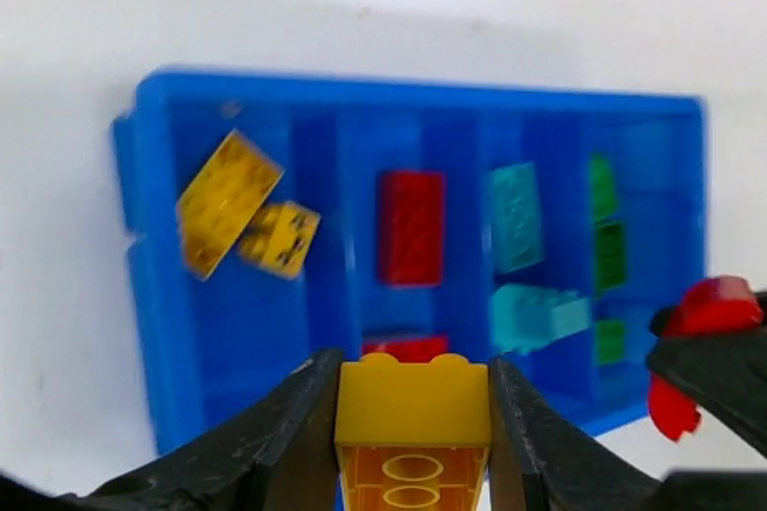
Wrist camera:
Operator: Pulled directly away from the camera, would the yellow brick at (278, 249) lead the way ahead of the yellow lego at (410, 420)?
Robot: Yes
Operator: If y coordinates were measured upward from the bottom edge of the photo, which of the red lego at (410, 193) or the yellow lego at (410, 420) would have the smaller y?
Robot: The yellow lego
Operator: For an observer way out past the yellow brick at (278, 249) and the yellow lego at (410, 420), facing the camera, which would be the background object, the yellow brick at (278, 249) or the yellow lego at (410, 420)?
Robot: The yellow lego
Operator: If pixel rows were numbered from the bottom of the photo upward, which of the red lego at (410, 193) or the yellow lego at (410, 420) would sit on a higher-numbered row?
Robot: The red lego
